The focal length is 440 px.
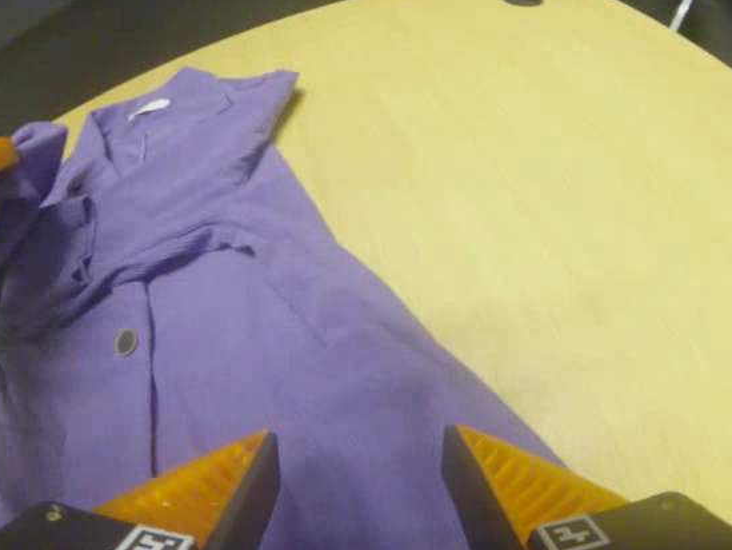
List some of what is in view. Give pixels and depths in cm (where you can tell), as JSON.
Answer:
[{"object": "sleeve", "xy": [36, 152]}, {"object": "shirt", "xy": [243, 338], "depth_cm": 25.6}]

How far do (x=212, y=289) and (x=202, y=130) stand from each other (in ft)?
0.607

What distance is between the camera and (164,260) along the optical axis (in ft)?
0.936

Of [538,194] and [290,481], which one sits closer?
[290,481]

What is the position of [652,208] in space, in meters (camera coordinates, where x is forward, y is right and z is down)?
(0.251, 0.204, -0.048)

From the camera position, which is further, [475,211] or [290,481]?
[475,211]

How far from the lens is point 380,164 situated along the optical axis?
12.65 inches

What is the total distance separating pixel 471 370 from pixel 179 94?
17.51 inches

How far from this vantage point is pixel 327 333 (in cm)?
23.8

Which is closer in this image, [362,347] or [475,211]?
[362,347]

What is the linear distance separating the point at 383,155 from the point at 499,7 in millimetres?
344

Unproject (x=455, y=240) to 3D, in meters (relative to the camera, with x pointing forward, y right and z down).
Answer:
(0.272, 0.058, -0.024)

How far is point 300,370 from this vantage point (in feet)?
0.777

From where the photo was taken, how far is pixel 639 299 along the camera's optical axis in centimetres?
22.3

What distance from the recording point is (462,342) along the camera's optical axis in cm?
23.6

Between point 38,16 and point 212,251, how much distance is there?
53.5 cm

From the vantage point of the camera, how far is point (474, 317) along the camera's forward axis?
0.242m

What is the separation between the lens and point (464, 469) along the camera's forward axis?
12.3 centimetres
